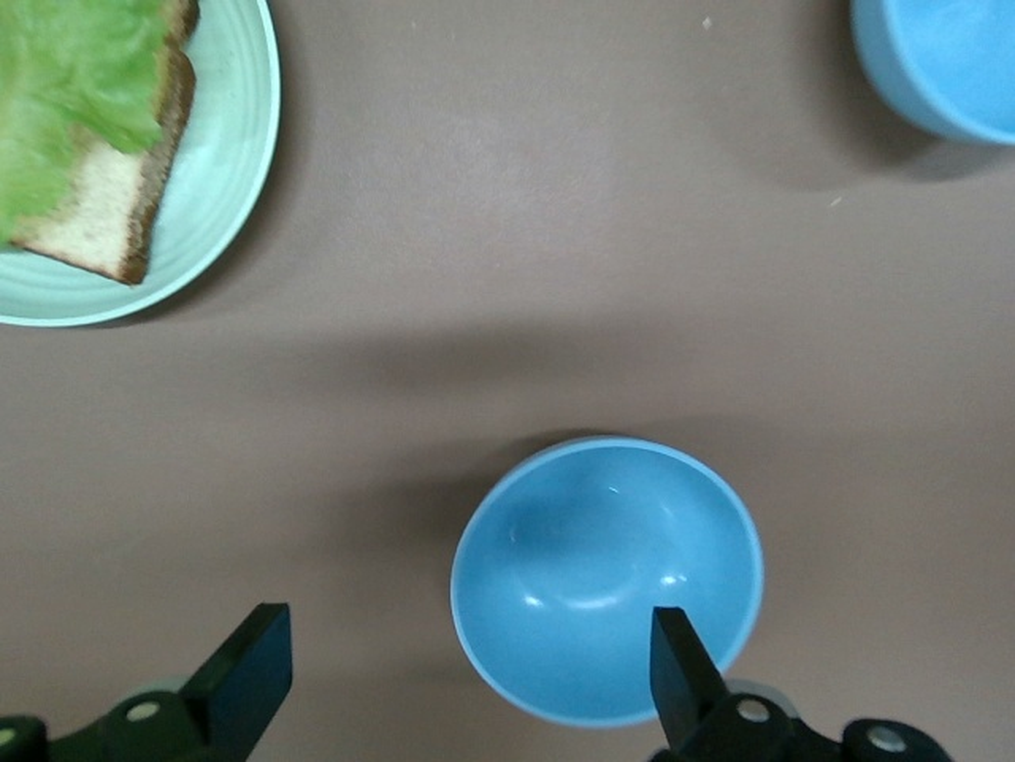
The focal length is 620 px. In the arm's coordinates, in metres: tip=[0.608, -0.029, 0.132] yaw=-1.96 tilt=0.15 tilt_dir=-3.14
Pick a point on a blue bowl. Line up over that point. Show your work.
Blue bowl: at (608, 578)
Where the gripper would land: (474, 453)
Offset right in the picture ~ 0.064 m
Offset up in the picture ~ -0.064 m
Picture right, in the arm's axes = (cos(yaw), sin(yaw)) = (cos(-1.96), sin(-1.96)) = (-0.379, -0.925)
Picture up, in the arm's axes = (-sin(yaw), cos(yaw)) = (0.925, -0.379)
Move = offset right * picture right + offset up * picture up = 0.064 * (-0.379, -0.925) + (-0.064) * (0.925, -0.379) = (-0.083, -0.035) m
Target = tip + move = (0.608, -0.029) + (-0.083, -0.035) = (0.525, -0.064) m
Length of the move = sqrt((-0.083)**2 + (-0.035)**2) = 0.090 m
Lined up before the move (within 0.02 m)? 0.090 >= 0.02, so no
